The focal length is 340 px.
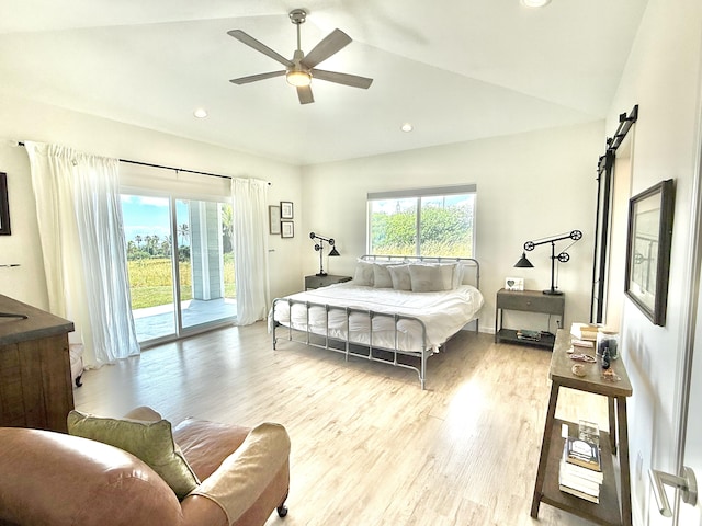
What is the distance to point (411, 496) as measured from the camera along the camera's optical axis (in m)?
1.82

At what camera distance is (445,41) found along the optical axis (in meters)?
2.50

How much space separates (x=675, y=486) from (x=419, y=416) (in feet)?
6.49

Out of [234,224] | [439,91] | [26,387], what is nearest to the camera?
[26,387]

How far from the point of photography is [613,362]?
5.50 ft

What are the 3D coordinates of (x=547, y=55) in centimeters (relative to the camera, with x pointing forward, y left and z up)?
(249, -144, 152)

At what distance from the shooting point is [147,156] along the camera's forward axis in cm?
409

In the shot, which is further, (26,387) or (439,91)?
(439,91)

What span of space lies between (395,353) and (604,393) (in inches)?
75.8

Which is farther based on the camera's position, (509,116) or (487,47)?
(509,116)

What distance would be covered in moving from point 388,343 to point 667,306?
223 centimetres

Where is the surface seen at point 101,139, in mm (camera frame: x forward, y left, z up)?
(3668, 2691, 1330)

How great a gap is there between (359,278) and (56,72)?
387 centimetres

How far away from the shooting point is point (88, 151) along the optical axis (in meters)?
3.57

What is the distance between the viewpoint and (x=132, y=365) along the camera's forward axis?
3.68 m

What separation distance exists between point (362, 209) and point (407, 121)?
178cm

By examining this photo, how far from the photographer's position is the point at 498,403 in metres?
2.79

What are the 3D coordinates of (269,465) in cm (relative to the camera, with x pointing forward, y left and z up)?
(131, 31, -78)

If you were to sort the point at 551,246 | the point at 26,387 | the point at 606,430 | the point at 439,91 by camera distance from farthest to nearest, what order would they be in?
the point at 551,246, the point at 439,91, the point at 606,430, the point at 26,387

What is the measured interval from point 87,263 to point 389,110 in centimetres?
366

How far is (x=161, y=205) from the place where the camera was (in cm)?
434

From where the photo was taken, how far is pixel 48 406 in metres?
1.28

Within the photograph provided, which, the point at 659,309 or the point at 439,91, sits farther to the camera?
the point at 439,91
